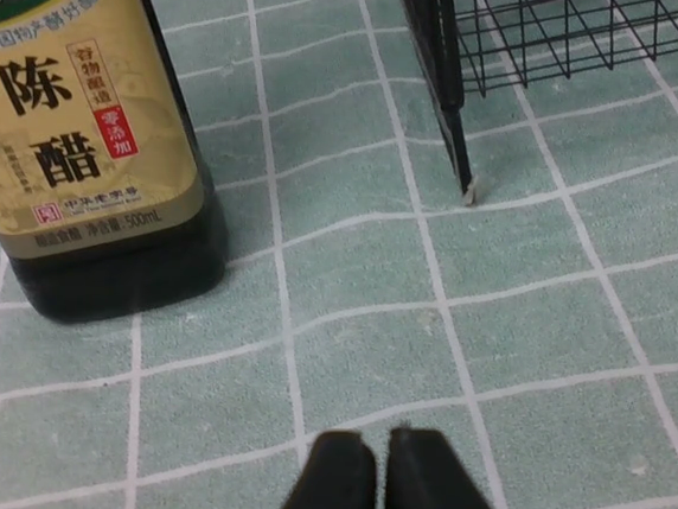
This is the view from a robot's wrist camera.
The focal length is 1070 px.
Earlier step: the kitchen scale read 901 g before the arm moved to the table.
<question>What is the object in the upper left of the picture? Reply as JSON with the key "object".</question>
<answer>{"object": "bottle of vinegar"}</answer>
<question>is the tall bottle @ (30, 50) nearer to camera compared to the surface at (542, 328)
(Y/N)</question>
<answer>Y</answer>
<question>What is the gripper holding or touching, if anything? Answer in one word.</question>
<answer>Nothing</answer>
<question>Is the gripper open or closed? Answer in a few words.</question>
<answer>Nearly closed, with a small gap</answer>
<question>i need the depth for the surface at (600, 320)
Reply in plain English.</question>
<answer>Close to 330 millimetres.</answer>
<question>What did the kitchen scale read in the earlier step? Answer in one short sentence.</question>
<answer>The kitchen scale read 901 g.</answer>
